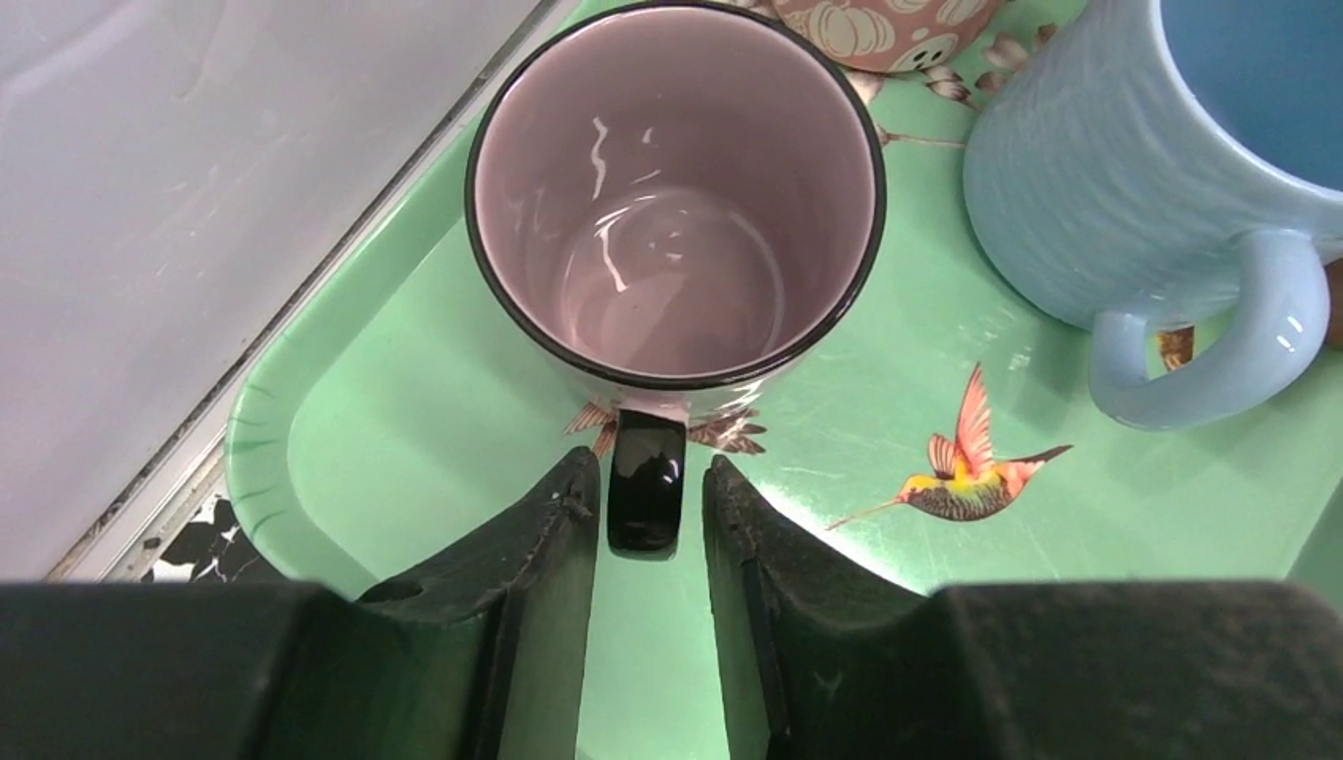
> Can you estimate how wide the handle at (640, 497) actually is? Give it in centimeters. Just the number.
1.5
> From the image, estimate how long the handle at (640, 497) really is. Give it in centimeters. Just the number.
2.9
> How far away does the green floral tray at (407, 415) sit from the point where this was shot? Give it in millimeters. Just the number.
221
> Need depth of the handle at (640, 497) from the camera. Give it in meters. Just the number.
0.135
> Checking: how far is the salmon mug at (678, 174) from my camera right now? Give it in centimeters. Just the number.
16.6
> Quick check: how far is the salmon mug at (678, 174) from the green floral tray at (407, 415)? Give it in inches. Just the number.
4.7
